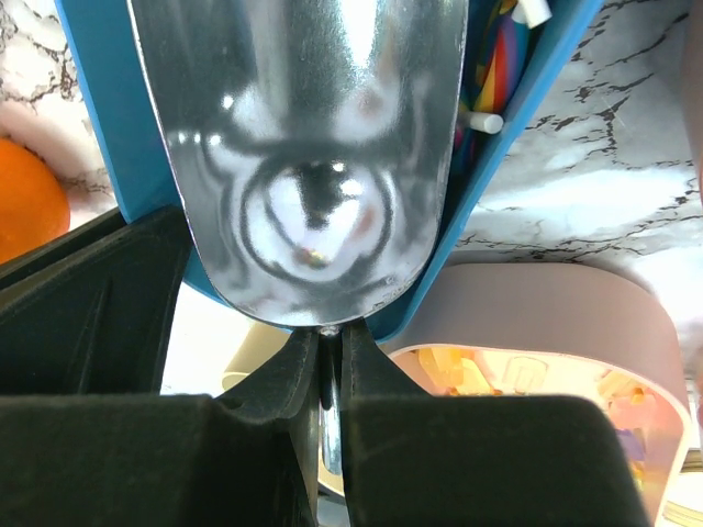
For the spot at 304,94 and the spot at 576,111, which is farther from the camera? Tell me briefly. I'd go with the spot at 576,111.
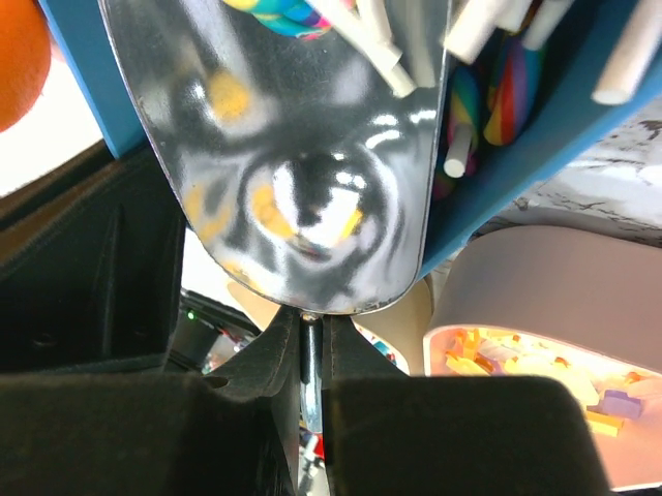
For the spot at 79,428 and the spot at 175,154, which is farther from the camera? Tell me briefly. I'd go with the spot at 175,154.
